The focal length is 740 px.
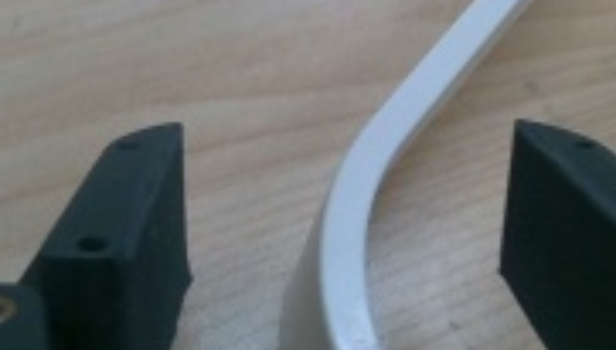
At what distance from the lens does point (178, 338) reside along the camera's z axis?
0.124 m

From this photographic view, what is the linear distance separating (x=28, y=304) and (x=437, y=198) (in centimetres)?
9.0

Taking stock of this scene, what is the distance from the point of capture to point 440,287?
133 millimetres

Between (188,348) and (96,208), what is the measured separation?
5.1 cm

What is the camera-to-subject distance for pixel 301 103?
0.150 metres

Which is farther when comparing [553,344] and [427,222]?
[427,222]

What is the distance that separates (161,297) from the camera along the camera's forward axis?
0.085m

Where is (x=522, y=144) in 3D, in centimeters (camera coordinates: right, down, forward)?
(2.7, -0.4, 9.6)

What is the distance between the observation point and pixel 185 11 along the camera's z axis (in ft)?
0.518

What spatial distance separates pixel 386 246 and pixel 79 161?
0.194 ft

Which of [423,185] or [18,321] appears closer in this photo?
[18,321]

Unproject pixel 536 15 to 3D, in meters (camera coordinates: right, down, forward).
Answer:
(0.052, -0.037, 0.170)

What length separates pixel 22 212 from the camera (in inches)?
5.14

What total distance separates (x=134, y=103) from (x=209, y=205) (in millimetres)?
27

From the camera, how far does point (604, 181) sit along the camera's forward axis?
3.30 inches

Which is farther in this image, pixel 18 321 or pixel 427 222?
pixel 427 222

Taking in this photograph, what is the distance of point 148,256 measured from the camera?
79 millimetres
